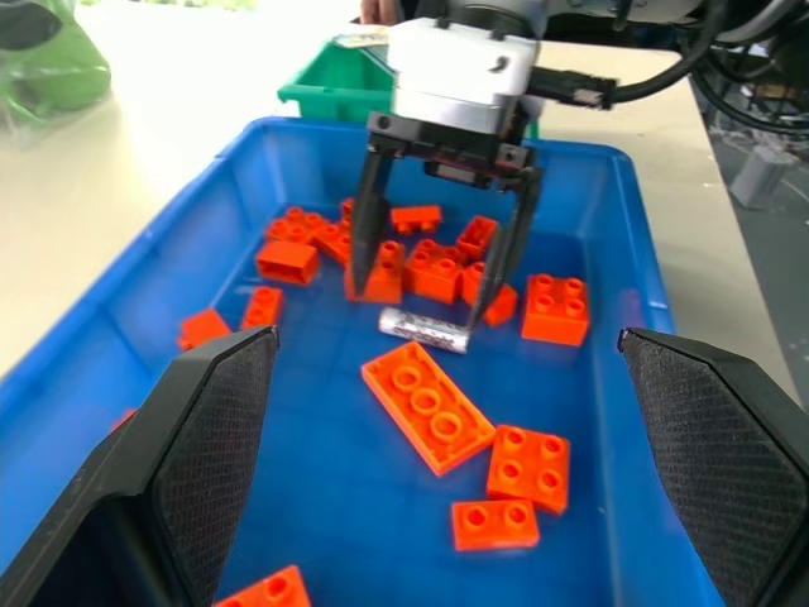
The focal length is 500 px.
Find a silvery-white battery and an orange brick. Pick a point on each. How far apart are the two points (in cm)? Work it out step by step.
Silvery-white battery: pixel (439, 334), depth ≈ 24.9 cm
Orange brick: pixel (445, 426), depth ≈ 21.4 cm
Offset in the image plane ≈ 3.8 cm
Depth offset = 24.9 - 21.4 = 3.5 cm
Total distance = √(offset in the image plane² + depth offset²) = √(3.8² + 3.5²) = 5.2 cm
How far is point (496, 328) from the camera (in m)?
0.262
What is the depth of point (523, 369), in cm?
24.2
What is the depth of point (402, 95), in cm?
19.0
